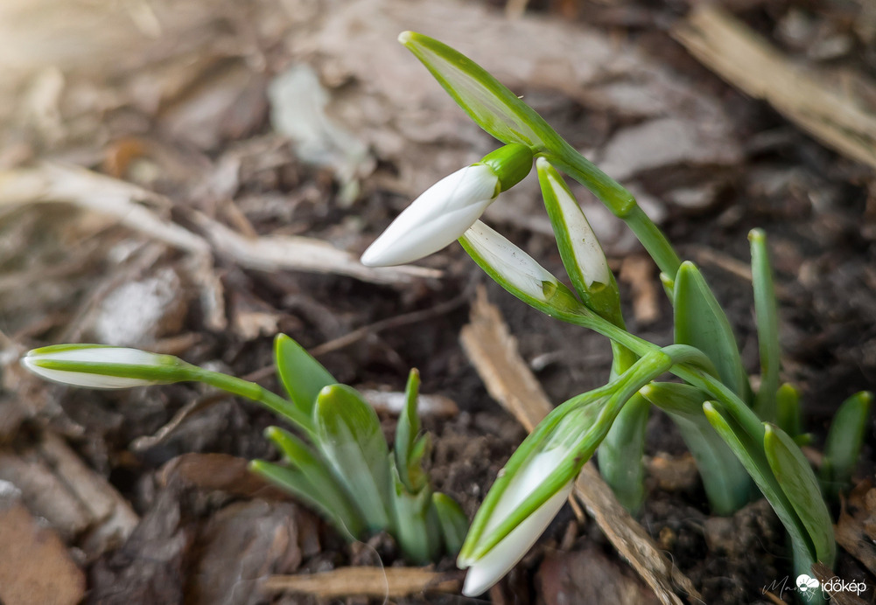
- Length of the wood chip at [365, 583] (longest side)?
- 3.3 cm.
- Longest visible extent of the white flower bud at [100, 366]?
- 2.3 cm.
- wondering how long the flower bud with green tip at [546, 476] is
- 3.8 cm.
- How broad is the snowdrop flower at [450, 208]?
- 0.7 cm.
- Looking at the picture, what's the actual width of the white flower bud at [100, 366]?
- 0.6 cm.
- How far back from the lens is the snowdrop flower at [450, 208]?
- 10.1 cm.
